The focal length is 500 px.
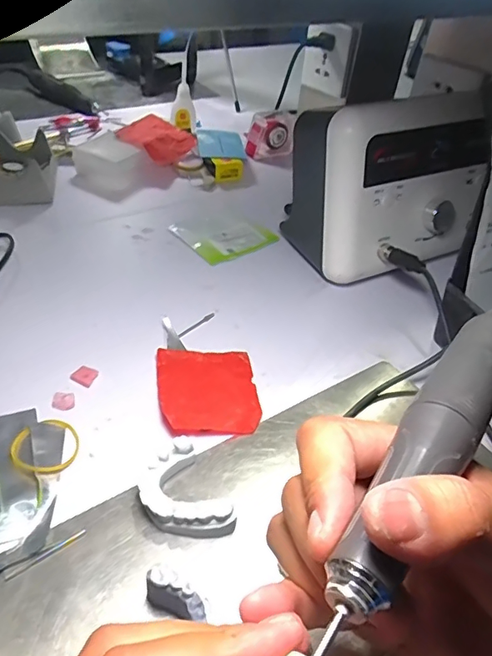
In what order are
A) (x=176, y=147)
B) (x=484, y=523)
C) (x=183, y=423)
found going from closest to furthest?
(x=484, y=523) → (x=183, y=423) → (x=176, y=147)

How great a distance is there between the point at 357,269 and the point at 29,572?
345 millimetres

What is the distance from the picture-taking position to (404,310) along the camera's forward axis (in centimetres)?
45.6

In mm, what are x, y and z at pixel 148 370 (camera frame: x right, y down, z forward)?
(-74, 32, 376)

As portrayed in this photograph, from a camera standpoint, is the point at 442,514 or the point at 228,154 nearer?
the point at 442,514

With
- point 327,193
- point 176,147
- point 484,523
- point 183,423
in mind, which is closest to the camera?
point 484,523

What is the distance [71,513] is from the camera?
29.2cm

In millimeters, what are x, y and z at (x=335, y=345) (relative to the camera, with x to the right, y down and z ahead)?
(76, 14, 421)

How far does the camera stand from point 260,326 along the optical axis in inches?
16.78

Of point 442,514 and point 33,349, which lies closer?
point 442,514

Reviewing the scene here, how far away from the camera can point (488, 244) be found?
37.6 centimetres

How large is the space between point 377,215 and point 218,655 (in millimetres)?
379

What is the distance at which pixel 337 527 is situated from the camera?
151 millimetres

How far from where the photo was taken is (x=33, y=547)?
274mm

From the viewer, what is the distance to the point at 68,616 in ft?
0.811

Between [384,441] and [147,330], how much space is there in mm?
255

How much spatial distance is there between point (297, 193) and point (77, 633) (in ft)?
1.247

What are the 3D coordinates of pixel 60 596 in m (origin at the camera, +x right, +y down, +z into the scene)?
(-0.095, 0.137, 0.255)

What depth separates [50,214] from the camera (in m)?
0.520

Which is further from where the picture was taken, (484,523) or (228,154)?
(228,154)

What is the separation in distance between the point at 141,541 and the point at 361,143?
33.2 centimetres

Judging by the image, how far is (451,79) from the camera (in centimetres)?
54.9

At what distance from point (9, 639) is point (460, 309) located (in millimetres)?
357
